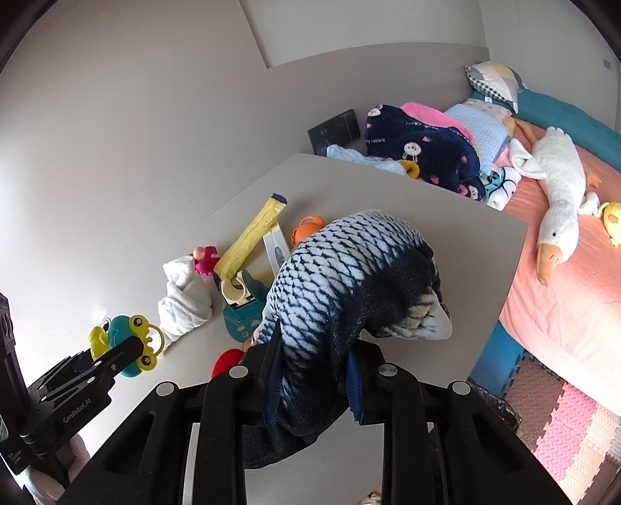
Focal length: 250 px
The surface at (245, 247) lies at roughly 31.9 cm from the camera.
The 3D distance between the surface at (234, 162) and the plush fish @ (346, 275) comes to 44.8 cm.
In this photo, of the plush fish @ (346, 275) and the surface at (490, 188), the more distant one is the surface at (490, 188).
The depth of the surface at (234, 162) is 46.3 cm.
